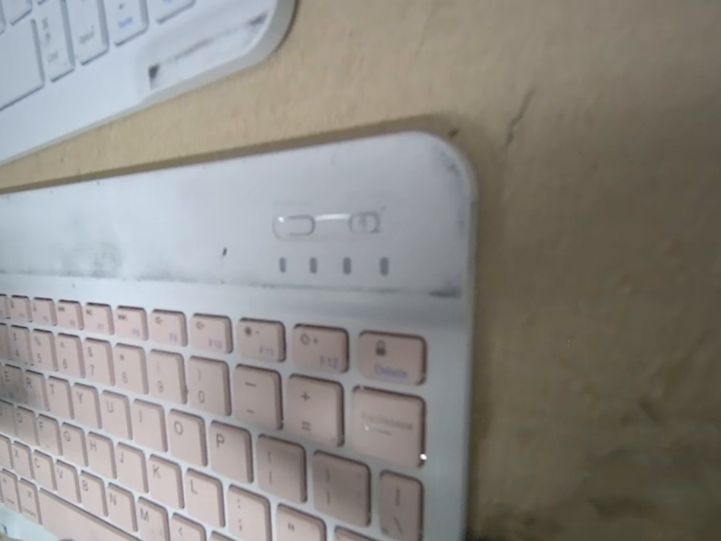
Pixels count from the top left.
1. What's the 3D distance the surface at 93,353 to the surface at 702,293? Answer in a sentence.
That's roughly 158 millimetres.
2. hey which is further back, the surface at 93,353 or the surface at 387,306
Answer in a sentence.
The surface at 93,353 is further away.
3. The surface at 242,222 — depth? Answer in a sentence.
Its depth is about 110 millimetres.
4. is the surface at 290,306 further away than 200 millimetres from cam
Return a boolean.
False
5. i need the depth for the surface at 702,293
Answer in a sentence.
It's roughly 80 millimetres from the lens.
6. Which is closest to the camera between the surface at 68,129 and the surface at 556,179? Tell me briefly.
Closer: the surface at 556,179
